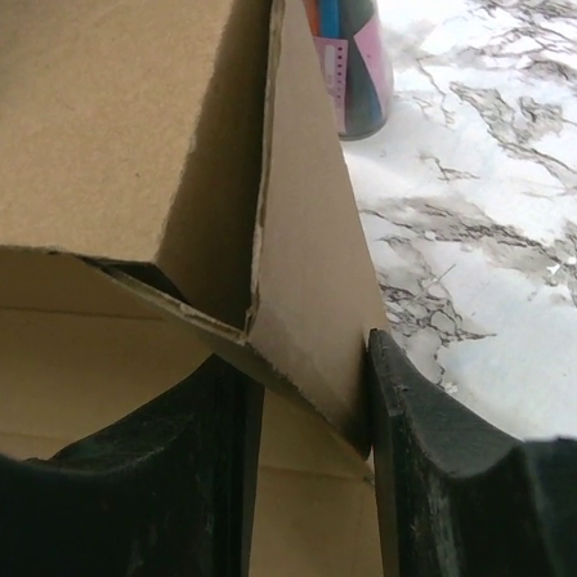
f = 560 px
The horizontal direction the paper box at pixel (102,161) must move in the image to reach the small bottle at pixel (357,54) is right.
toward the paper box at pixel (102,161), the camera-relative depth direction for the small bottle at pixel (357,54): closer
Vertical direction of the small bottle at pixel (357,54) from the paper box at pixel (102,161) in the frame: up
